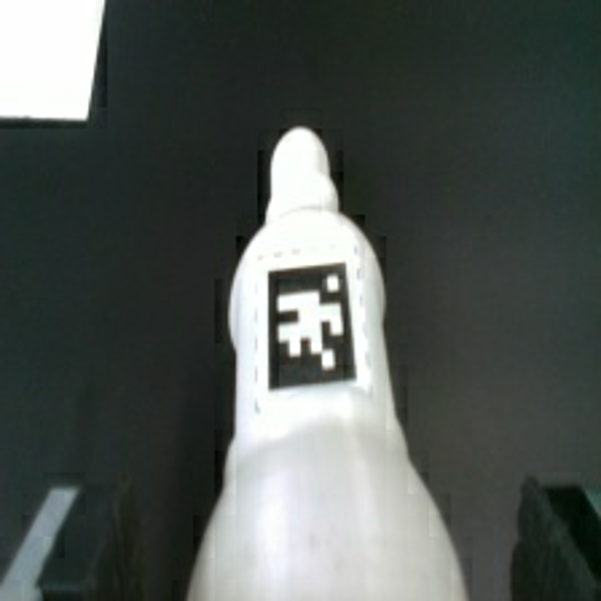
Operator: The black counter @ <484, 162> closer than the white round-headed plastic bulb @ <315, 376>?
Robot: Nope.
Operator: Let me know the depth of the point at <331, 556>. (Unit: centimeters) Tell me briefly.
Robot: Relative to the camera, the point at <331, 556> sits at a depth of 6.8 cm.
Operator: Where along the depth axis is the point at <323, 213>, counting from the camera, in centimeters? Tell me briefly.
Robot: Looking through the camera, the point at <323, 213> is about 11.2 cm away.
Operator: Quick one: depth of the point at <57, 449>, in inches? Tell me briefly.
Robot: The camera is separated from the point at <57, 449> by 5.0 in.
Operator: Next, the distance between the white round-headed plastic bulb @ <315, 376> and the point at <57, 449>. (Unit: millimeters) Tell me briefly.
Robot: Between the white round-headed plastic bulb @ <315, 376> and the point at <57, 449>, the distance is 85 mm.
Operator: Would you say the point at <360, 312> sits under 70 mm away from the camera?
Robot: Nope.
